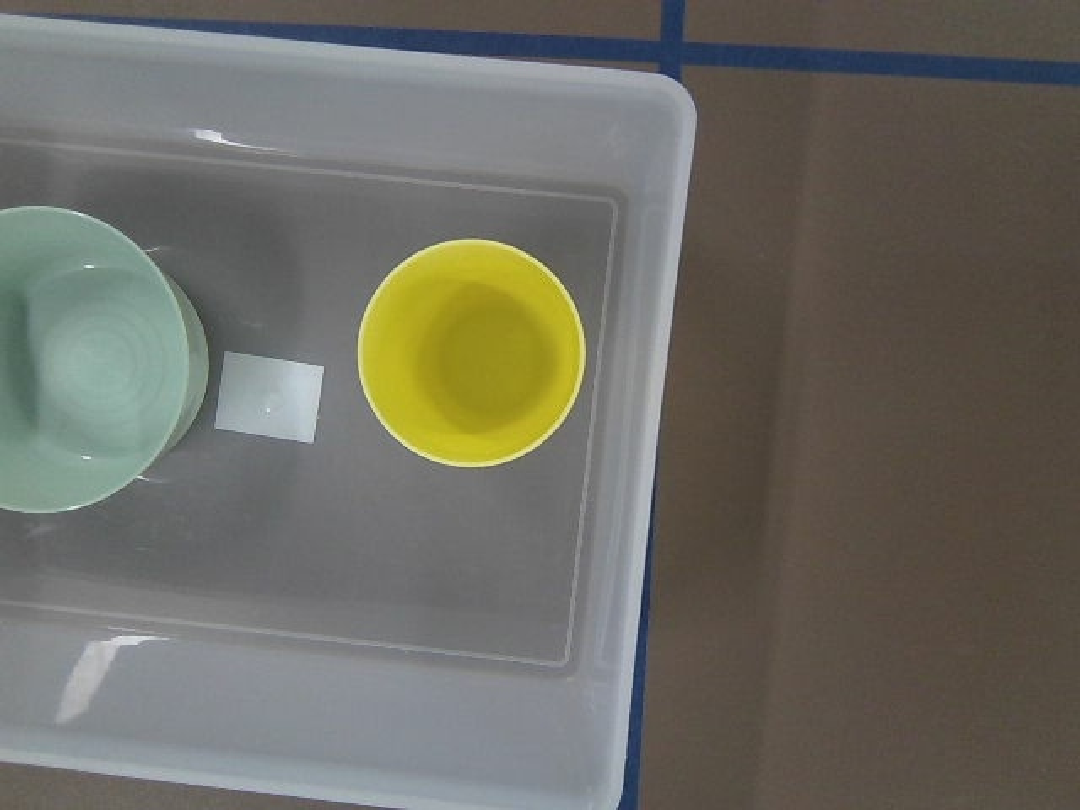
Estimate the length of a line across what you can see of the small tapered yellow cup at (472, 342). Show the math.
True size ~ 7.8 cm
Opposite edges: (472, 238), (472, 468)
Apparent size = 468 - 238 = 230 px
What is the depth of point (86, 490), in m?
0.32
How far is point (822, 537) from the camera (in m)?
0.34
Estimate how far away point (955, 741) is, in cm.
34.5
